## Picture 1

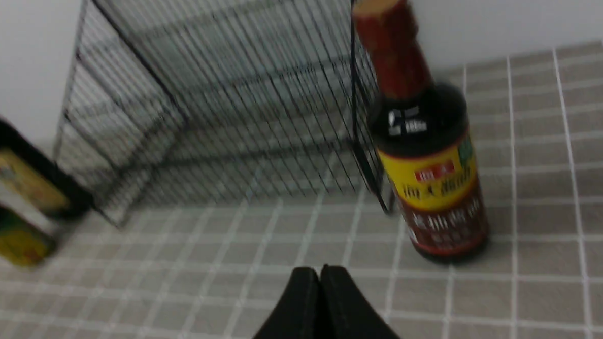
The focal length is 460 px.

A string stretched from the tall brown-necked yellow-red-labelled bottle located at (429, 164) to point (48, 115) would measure 79.8 centimeters.
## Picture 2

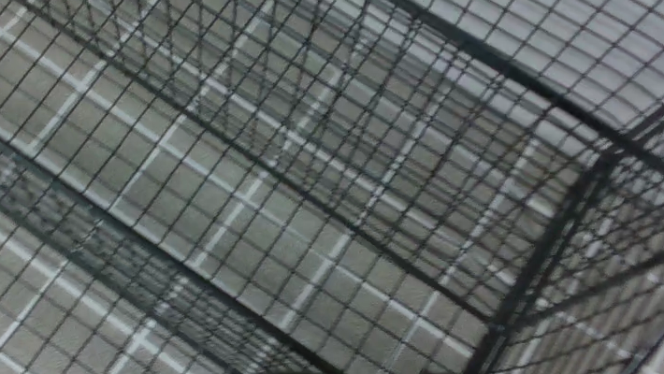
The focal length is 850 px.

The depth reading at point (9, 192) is 38.2 centimeters.
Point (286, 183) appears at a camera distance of 40.6 centimeters.
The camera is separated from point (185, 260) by 38.5 centimeters.
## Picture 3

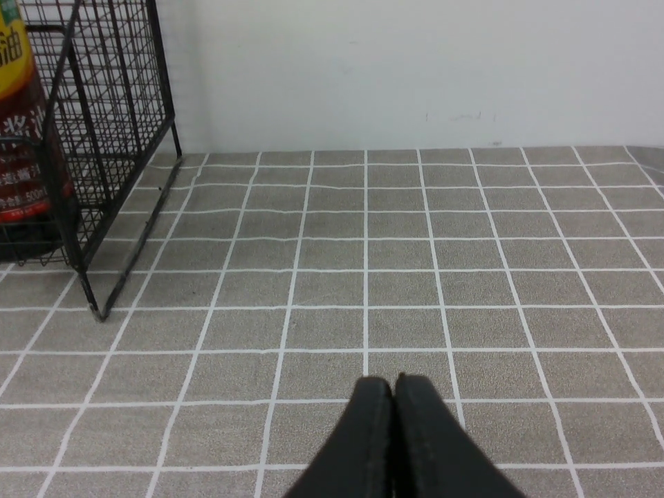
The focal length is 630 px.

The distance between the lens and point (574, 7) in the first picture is 49.9 centimeters.
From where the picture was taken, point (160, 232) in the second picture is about 39.1 centimeters away.
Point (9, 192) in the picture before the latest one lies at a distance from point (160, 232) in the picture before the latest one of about 7.2 centimeters.
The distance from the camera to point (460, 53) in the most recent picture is 52.6 centimeters.
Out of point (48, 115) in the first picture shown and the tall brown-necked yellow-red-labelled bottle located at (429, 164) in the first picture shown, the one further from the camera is point (48, 115) in the first picture shown.
